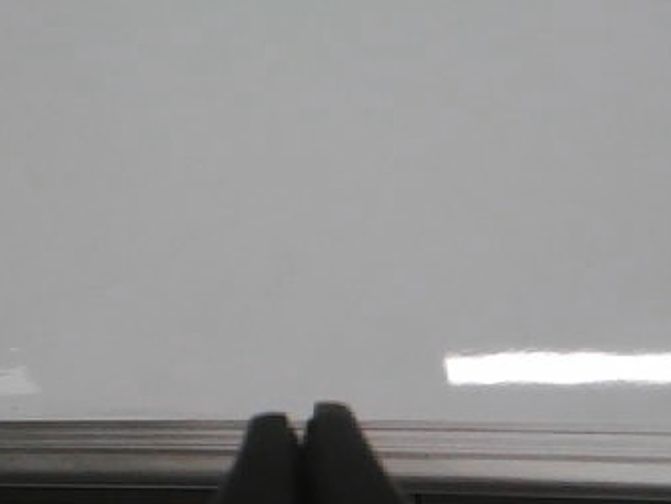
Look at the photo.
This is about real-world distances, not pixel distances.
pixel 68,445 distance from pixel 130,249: 2.7 inches.
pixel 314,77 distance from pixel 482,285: 3.6 inches.
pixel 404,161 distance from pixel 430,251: 1.2 inches.
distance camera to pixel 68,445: 13.0 inches.
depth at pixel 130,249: 13.4 inches.
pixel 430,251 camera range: 12.6 inches.
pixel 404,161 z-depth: 12.9 inches.
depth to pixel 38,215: 13.8 inches.
